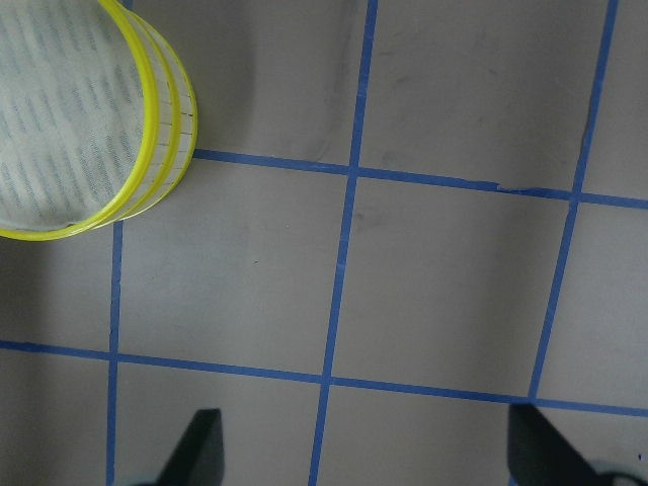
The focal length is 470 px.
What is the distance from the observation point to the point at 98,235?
1.664 ft

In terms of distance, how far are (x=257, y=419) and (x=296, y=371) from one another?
3.03 inches

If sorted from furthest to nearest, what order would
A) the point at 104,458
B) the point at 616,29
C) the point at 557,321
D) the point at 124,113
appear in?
the point at 104,458
the point at 557,321
the point at 616,29
the point at 124,113

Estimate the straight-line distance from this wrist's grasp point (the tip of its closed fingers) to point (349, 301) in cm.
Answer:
36.0

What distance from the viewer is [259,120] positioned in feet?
1.583

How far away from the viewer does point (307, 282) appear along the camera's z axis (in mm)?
516

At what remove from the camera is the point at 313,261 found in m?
0.511

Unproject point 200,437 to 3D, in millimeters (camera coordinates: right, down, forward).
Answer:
(-34, 52, 124)

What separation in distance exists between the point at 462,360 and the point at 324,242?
0.681ft

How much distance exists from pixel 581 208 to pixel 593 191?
0.81 inches

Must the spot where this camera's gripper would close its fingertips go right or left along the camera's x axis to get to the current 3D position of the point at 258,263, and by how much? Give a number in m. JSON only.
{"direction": "left", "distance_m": 0.089}

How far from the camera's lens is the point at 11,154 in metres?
0.403

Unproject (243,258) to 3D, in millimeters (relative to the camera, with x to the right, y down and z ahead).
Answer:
(-95, 21, 511)

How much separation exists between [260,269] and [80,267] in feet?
0.652

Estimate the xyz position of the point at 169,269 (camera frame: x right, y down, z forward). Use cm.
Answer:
(-17.6, 3.3, 51.4)

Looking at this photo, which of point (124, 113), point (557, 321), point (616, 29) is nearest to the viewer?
point (124, 113)

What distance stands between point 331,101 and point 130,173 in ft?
0.681

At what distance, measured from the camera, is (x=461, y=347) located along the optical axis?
1.734 feet

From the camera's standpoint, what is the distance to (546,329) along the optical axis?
1.717ft

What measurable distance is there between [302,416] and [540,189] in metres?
0.367

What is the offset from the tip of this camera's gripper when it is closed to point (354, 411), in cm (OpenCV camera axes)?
(1.8, 14.0, 38.5)

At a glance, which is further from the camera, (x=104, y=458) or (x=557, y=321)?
(x=104, y=458)

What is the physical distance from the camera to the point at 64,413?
1.800 ft

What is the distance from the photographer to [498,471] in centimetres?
55.7

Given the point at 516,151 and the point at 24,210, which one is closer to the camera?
the point at 24,210

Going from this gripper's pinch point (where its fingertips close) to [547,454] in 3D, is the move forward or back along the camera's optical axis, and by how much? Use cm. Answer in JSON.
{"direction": "back", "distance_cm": 4.0}
